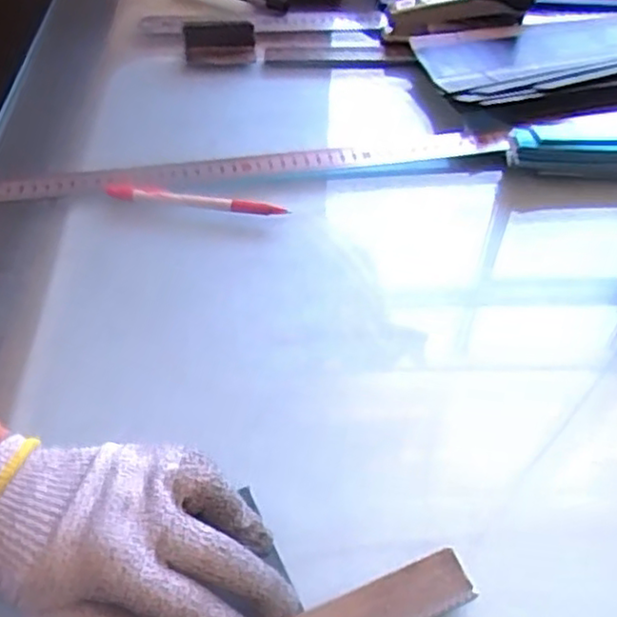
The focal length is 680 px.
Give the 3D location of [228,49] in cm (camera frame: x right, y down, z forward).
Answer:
(-8.1, -26.3, 69.5)

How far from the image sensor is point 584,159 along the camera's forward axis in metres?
0.58

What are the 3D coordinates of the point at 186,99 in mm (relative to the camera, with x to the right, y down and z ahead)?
(-118, -202, 659)

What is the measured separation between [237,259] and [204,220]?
54mm

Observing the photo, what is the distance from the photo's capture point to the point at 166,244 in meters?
0.53

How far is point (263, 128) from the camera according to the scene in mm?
625

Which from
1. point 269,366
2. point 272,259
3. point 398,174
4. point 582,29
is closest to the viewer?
point 269,366

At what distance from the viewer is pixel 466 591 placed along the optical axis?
34.5 cm

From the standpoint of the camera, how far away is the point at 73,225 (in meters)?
0.53

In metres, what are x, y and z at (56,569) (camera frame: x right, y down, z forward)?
(-0.113, 0.117, 0.303)

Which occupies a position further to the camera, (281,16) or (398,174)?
(281,16)

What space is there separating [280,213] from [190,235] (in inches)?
2.85

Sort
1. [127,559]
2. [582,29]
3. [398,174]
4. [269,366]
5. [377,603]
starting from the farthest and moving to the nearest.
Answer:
[582,29], [398,174], [269,366], [377,603], [127,559]

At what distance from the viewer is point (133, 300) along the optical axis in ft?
1.59

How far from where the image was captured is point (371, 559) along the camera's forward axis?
368 mm

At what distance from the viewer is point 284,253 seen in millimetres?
516

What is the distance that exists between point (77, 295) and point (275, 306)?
0.14 m

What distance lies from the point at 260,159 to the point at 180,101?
0.14 metres

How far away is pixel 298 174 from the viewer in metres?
0.58

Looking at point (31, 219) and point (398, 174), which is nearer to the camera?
point (31, 219)

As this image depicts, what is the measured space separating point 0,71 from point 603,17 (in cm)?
149.7

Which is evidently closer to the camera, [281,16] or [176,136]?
[176,136]

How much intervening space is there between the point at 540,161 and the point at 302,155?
0.656 feet
